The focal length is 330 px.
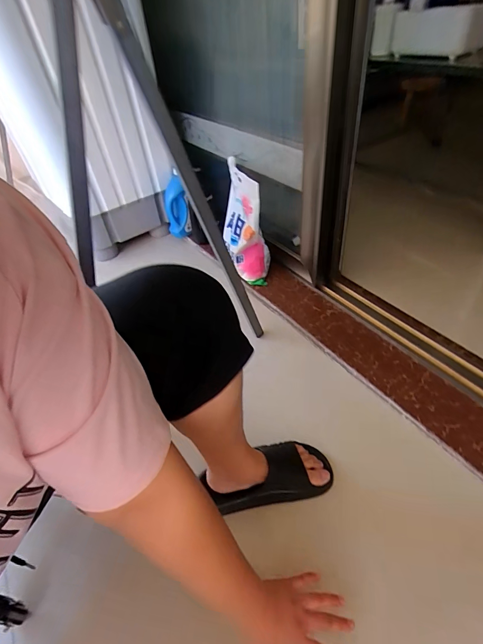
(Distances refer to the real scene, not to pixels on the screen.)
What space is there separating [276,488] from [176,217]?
1.032 metres

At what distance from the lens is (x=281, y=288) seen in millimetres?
1015

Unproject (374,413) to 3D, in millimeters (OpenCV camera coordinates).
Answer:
(293, 201, 733)

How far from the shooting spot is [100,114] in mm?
1061

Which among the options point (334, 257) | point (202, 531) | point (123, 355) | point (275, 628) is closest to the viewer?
point (123, 355)

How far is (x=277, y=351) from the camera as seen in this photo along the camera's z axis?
882 mm

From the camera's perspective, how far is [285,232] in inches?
41.56

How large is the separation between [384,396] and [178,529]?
1.865 feet

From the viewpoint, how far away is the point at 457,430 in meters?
0.663

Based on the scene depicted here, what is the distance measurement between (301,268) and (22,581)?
951mm

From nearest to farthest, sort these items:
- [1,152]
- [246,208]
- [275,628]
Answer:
1. [275,628]
2. [1,152]
3. [246,208]

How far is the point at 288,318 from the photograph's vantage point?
946 millimetres

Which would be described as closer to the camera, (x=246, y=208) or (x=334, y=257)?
(x=246, y=208)

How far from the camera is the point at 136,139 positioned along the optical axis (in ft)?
3.640

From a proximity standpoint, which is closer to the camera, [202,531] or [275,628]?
[202,531]

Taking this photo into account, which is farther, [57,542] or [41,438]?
[57,542]

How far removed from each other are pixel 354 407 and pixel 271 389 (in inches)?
7.66

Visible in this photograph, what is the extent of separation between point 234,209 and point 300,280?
11.64 inches

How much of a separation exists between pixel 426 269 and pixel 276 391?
0.927 metres

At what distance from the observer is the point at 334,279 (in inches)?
40.29

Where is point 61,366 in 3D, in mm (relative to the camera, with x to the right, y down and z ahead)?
(-121, 30, 224)

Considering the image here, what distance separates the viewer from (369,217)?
4.528ft

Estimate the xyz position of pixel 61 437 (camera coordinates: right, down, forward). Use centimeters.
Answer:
(-13.0, 8.3, 23.9)
